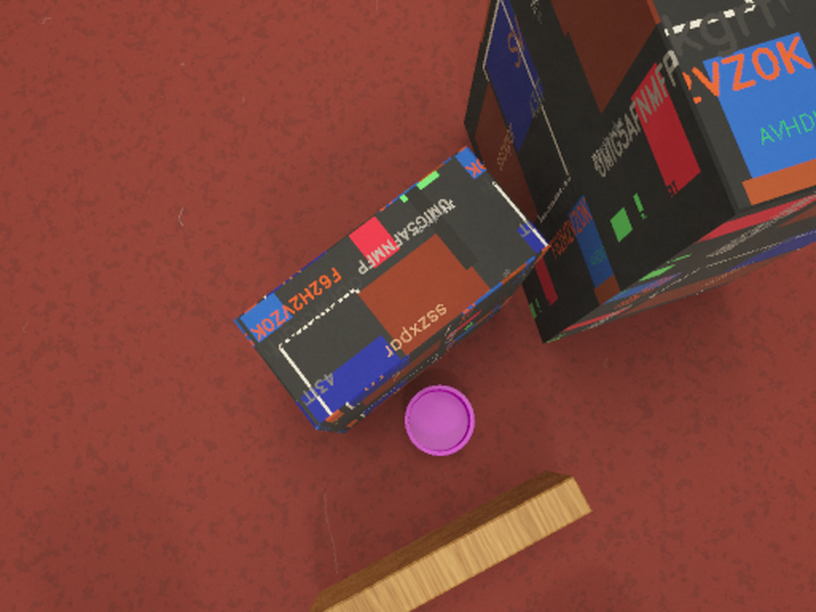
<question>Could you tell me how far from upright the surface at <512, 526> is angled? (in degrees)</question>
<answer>90</answer>
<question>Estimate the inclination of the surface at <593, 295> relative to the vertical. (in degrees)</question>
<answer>0</answer>
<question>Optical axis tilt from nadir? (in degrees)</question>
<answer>10</answer>
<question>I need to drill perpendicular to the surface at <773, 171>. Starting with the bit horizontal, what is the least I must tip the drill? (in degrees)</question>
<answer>90</answer>
